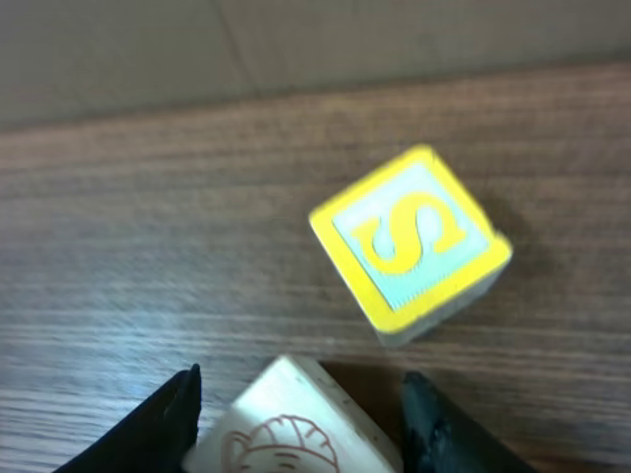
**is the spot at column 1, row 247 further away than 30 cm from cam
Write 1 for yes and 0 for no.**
0

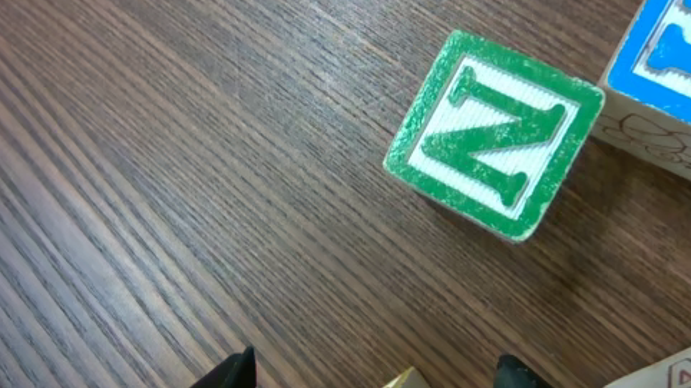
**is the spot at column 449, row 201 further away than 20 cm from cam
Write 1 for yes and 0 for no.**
0

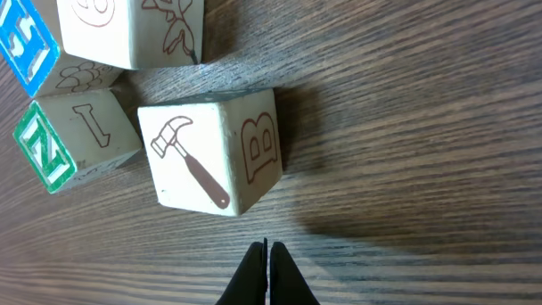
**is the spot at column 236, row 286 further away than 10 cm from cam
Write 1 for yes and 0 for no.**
0

